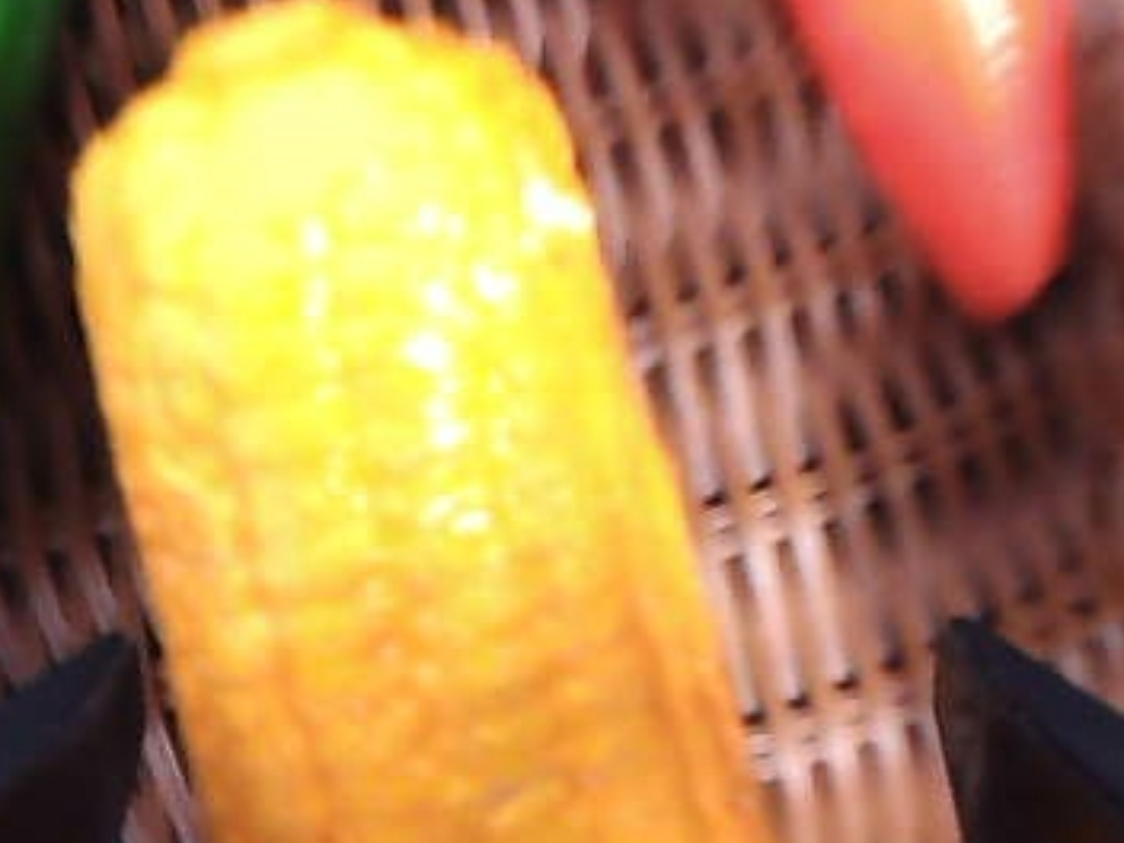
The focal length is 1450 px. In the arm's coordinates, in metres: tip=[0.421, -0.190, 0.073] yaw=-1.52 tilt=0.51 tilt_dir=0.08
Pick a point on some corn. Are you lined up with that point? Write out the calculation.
Corn: pixel (442, 605)
Going straight down, the gripper lands at: (556, 666)
Error right in the image ≈ -0.009 m
Error up in the image ≈ 0.005 m
Image right, in the arm's axes = (cos(yaw), sin(yaw)) = (cos(-1.52), sin(-1.52)) = (0.051, -0.999)
Image up, in the arm's axes = (-sin(yaw), cos(yaw)) = (0.999, 0.051)
Move = error right × image right + error up × image up = -0.009 × (0.051, -0.999) + 0.005 × (0.999, 0.051) = (0.005, 0.009) m
New position = tip + move = (0.421, -0.190) + (0.005, 0.009) = (0.426, -0.181) m
Length of the move = √(0.005² + 0.009²) = 0.010 m
Lined up (within 0.02 m)? 0.010 < 0.02, so yes
